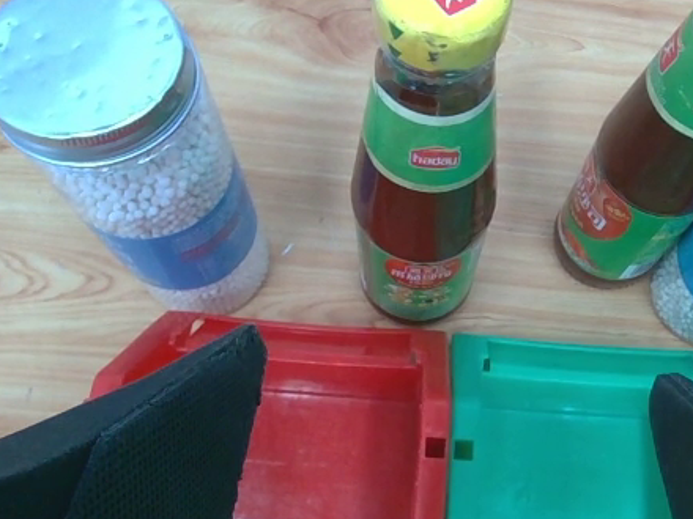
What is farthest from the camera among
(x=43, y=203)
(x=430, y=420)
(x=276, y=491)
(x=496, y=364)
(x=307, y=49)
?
(x=307, y=49)

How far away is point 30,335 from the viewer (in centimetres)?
33.4

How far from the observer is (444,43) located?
15.5cm

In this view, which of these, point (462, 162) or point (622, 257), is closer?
point (462, 162)

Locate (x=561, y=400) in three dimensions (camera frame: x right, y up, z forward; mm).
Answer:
(94, -61, 284)

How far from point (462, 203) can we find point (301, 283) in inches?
5.31

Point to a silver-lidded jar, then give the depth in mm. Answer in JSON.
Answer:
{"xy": [117, 134], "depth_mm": 199}

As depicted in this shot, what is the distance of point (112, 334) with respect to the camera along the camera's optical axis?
0.332 m

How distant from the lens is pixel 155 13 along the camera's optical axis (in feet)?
0.694

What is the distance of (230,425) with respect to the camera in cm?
13.6

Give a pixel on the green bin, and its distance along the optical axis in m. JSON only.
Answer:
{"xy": [550, 511], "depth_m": 0.283}

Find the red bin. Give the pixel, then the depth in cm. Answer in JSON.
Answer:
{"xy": [329, 496], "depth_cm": 29.5}

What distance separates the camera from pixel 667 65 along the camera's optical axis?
0.681 feet

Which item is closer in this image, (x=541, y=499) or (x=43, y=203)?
(x=541, y=499)

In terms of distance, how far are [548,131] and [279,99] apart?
0.146 meters

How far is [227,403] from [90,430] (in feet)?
0.130

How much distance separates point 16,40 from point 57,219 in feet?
0.531

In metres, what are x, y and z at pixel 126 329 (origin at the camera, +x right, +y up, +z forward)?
(-0.100, -0.033, 0.332)

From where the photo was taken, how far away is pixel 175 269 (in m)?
0.278

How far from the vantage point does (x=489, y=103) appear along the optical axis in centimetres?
18.6
